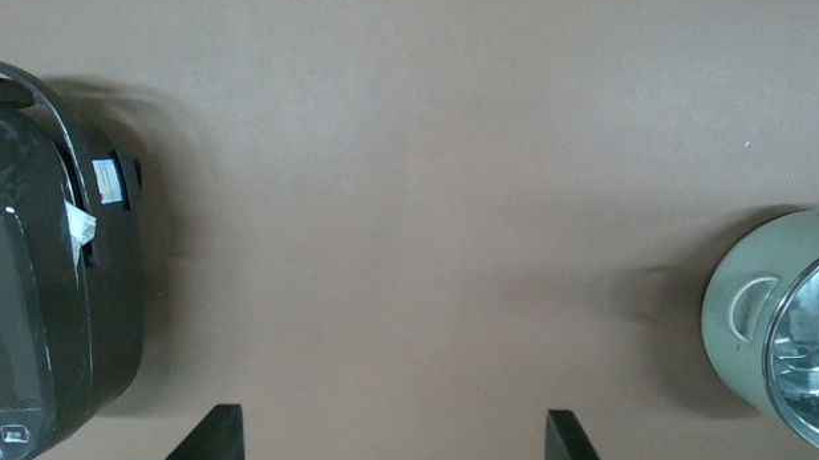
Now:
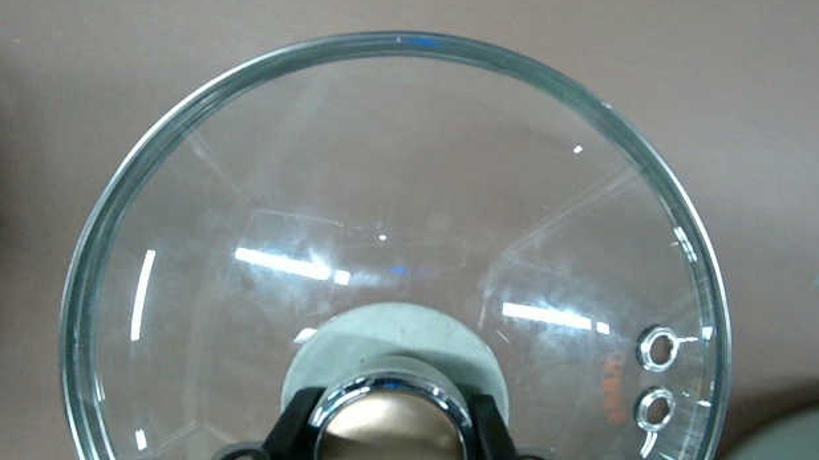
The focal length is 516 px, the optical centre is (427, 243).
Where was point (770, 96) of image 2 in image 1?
[689, 32]
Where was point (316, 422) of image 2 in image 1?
moved
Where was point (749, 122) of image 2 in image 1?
[680, 51]
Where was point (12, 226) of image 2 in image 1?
[210, 220]
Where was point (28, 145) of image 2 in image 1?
[214, 162]
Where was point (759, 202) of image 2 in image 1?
[698, 99]
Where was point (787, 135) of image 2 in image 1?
[705, 54]
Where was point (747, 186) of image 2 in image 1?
[688, 91]
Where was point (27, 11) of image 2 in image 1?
[204, 74]
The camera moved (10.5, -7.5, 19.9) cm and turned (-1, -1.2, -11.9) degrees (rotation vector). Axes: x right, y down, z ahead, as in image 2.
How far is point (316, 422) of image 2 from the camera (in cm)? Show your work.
Same point in image 1: it moved, so can't triangulate
Estimated depth ≈ 13.3 cm
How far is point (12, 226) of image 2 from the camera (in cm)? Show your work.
Same point in image 1: (210, 220)
Lens distortion: small
With the camera's turn undone = (210, 220) rotated by (1, 1.2, 11.9) degrees = (232, 168)
Parallax in x = 232 - 12 = 220 px
Pixels from centre = 232 - 427 = -195 px
Depth = (focal length × move right - pixels from centre × move ahead) / parallax = (516 × 10.5 - (-195) × 19.9) / 220 = (5418 - (-3880.5)) / 220 = 9298.5 / 220 = 42.3 cm
